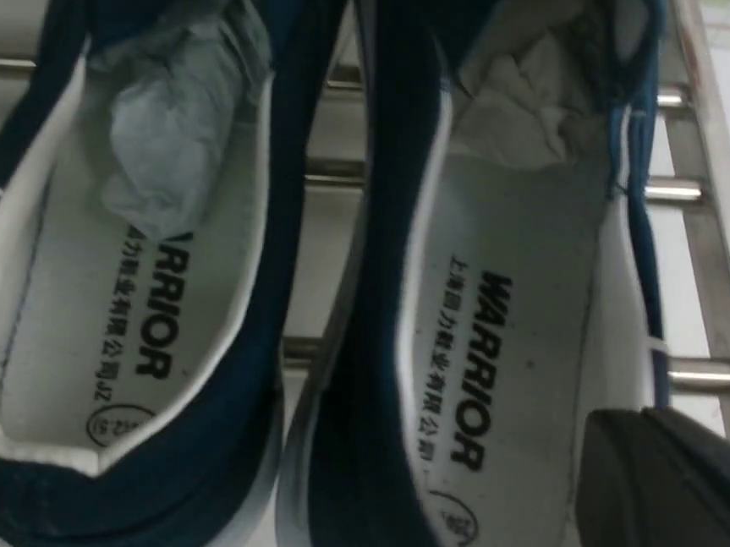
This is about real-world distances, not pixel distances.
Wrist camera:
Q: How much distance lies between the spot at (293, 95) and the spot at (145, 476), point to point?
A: ~3.5 inches.
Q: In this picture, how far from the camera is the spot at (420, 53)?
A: ~6.7 inches.
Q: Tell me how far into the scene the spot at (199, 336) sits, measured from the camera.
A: ~6.8 inches.
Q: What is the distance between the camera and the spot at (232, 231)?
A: ~7.2 inches.
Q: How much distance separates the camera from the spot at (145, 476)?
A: ~4.7 inches.
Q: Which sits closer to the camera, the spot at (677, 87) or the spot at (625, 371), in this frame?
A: The spot at (625, 371).
